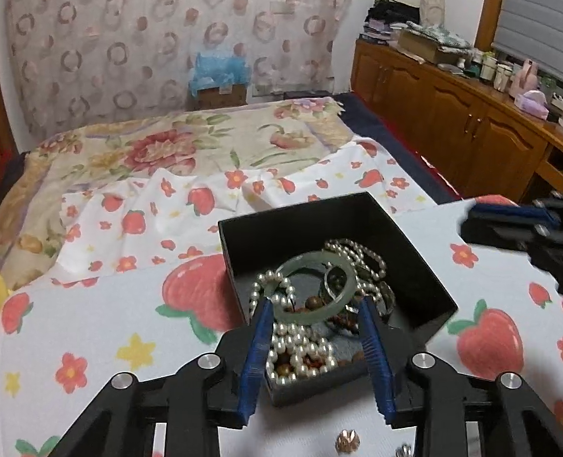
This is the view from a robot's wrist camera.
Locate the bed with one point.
(162, 153)
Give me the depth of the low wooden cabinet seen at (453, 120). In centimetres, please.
124.9
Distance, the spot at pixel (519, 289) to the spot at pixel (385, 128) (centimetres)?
99.8
